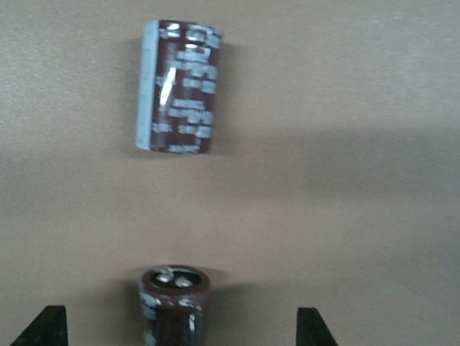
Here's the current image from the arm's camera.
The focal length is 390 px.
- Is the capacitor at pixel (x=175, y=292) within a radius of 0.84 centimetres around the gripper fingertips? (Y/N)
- N
